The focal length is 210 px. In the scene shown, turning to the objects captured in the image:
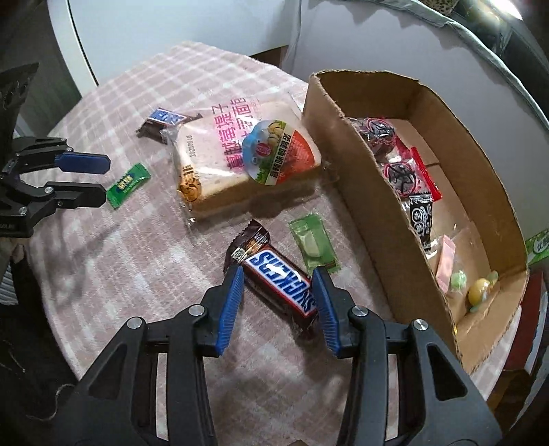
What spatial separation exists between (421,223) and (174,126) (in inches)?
9.09

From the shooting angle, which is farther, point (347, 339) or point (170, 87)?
point (170, 87)

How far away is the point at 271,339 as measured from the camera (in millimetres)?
123

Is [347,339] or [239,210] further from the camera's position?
[239,210]

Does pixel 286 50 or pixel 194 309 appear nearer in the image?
pixel 194 309

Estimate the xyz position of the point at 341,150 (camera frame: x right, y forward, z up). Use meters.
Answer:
(0.046, 0.139, 0.047)

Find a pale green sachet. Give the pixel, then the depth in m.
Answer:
(314, 245), 0.149 m

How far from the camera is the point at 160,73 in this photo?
0.248 meters

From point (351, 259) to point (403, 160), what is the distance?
3.71 inches

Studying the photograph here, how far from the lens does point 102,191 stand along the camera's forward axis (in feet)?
0.376

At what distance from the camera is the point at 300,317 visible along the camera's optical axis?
11.6 cm

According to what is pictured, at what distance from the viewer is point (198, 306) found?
7.8cm

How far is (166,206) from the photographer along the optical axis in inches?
6.20

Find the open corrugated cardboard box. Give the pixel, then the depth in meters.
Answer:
(343, 154), 0.139 meters

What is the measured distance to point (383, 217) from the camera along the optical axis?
4.56 inches

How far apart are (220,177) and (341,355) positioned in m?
0.121

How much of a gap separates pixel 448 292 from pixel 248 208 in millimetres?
191

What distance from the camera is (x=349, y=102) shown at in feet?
0.603

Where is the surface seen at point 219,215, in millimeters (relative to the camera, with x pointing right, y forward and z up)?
(-42, 157, 1)
